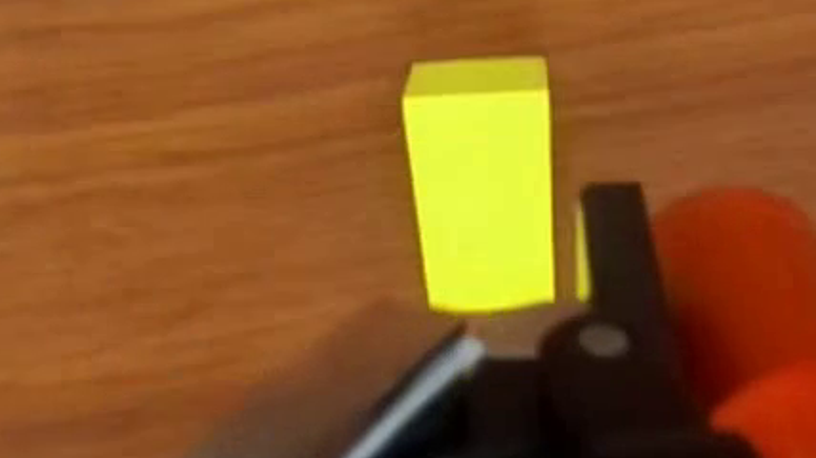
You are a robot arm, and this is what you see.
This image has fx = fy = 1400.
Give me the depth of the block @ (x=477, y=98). Approximately 0.285 meters.
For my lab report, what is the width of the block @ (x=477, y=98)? Approximately 0.029 meters.
